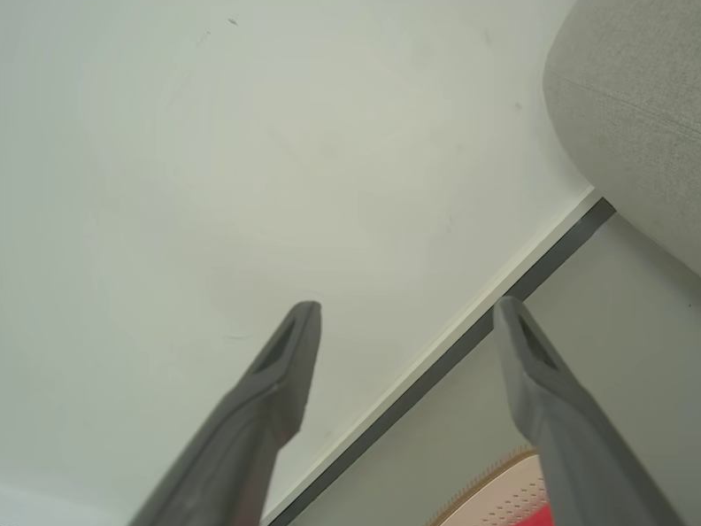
Question: Pixel column 428, row 475 is how far from the camera? [cm]
Answer: 68.1 cm

Question: distance from pixel column 697, row 506 to pixel column 211, row 290? [cm]
Answer: 63.9 cm

Question: Which is the far one, pixel column 697, row 506 or pixel column 416, row 39?
Answer: pixel column 416, row 39

Question: So how far is pixel column 486, row 241 from pixel column 428, row 475? [cm]
Answer: 38.7 cm

Question: Estimate depth: pixel column 11, row 27. [cm]
Answer: 50.5 cm

Question: Pixel column 243, row 113 — depth? [cm]
Answer: 54.7 cm

Question: I'd like to know the distance between pixel column 243, row 113 and pixel column 416, row 39. [cm]
Answer: 22.4 cm

